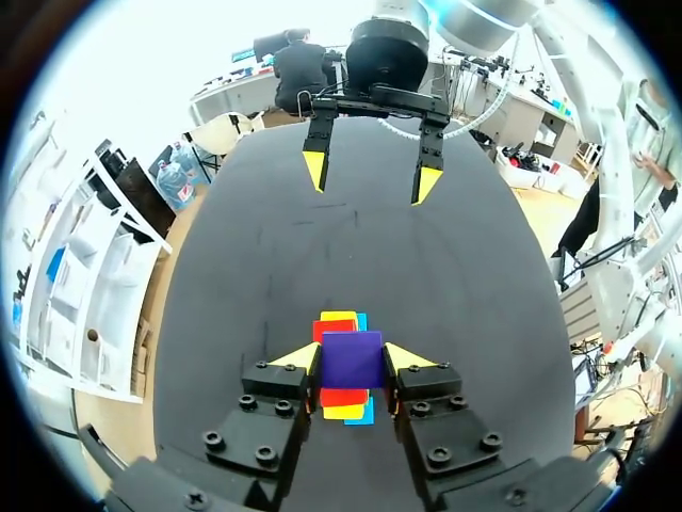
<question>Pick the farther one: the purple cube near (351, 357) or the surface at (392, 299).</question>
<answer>The surface at (392, 299) sits farther back.</answer>
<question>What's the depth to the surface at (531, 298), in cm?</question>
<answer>Looks like 26.2 centimeters.</answer>
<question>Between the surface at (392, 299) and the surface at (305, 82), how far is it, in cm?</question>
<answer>Somewhere around 178.1 centimeters.</answer>
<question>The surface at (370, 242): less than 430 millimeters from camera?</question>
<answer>yes</answer>
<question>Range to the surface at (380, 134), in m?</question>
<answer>It's 0.495 meters away.</answer>
